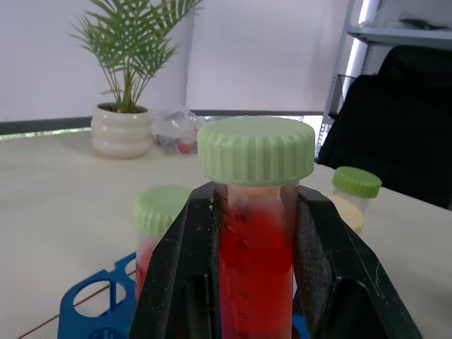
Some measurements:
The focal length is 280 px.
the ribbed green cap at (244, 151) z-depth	71mm.
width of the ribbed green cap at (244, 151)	32mm.
